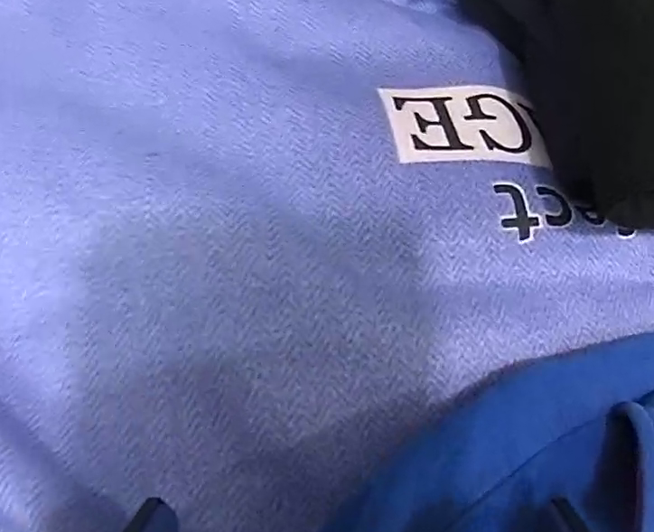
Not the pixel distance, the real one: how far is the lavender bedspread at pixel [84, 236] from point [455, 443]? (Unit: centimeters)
Approximately 11.7cm
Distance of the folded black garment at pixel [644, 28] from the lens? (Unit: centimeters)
Approximately 12.7cm
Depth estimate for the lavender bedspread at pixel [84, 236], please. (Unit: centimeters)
Approximately 15.2cm
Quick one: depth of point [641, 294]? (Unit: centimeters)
Approximately 16.9cm
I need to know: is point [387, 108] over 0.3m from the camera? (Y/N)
N
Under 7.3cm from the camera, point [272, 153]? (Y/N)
N
